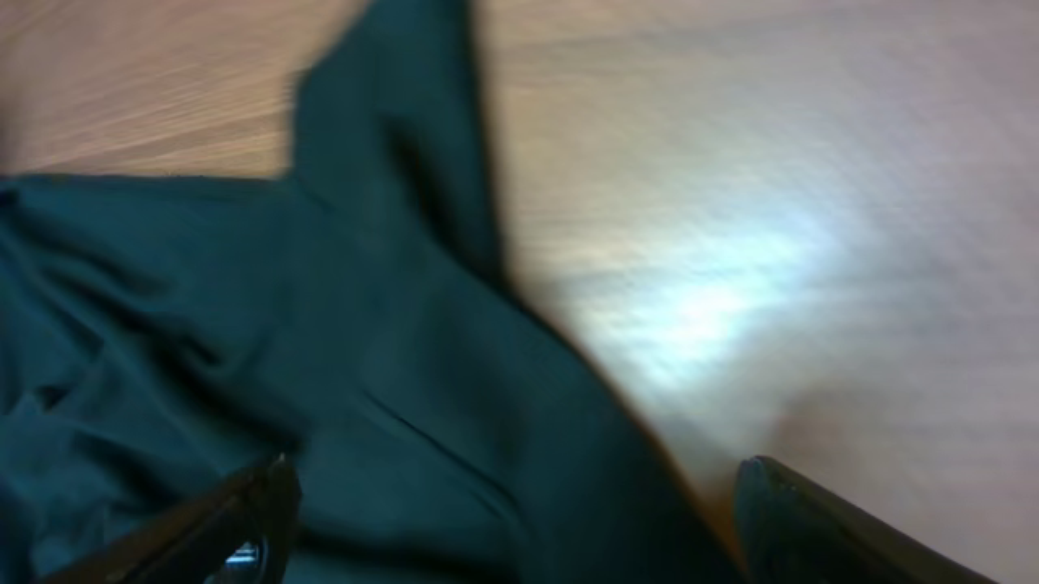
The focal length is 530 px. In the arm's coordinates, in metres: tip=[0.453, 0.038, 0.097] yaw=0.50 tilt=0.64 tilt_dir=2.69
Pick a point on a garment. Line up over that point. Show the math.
Garment: at (250, 318)
Where the gripper would land: (631, 407)
Gap right in the image ~ -0.200 m
Gap up in the image ~ 0.033 m
Image right, in the arm's axes = (cos(yaw), sin(yaw)) = (cos(0.50), sin(0.50)) = (0.878, 0.479)
Image up, in the arm's axes = (-sin(yaw), cos(yaw)) = (-0.479, 0.878)
Move = gap right * image right + gap up * image up = -0.200 * (0.878, 0.479) + 0.033 * (-0.479, 0.878) = (-0.191, -0.067) m
Goal = tip + move = (0.453, 0.038) + (-0.191, -0.067) = (0.262, -0.029) m
Length of the move = sqrt((-0.191)**2 + (-0.067)**2) = 0.202 m
Lined up already (within 0.02 m)? 0.202 >= 0.02, so no
